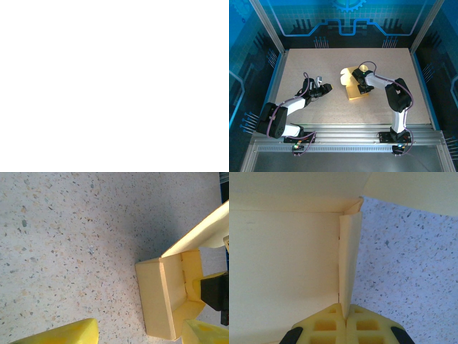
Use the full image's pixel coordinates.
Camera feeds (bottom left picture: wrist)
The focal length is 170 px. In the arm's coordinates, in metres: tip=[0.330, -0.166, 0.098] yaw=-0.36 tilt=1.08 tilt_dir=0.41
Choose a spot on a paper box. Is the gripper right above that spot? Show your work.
Paper box: pixel (166, 295)
Spot straight below the gripper: (56, 315)
Error right in the picture ≈ 0.111 m
Error up in the picture ≈ 0.019 m
Picture right, in the arm's axes = (cos(yaw), sin(yaw)) = (cos(-0.36), sin(-0.36)) = (0.936, -0.352)
Picture up, in the arm's axes = (-sin(yaw), cos(yaw)) = (0.352, 0.936)
Move = error right · picture right + error up · picture up = 0.111 · (0.936, -0.352) + 0.019 · (0.352, 0.936) = (0.111, -0.021) m
New position = tip + move = (0.330, -0.166) + (0.111, -0.021) = (0.441, -0.187) m
Length of the move = √(0.111² + (-0.021)²) = 0.113 m
Lined up (within 0.02 m)? 0.113 ≥ 0.02, so no
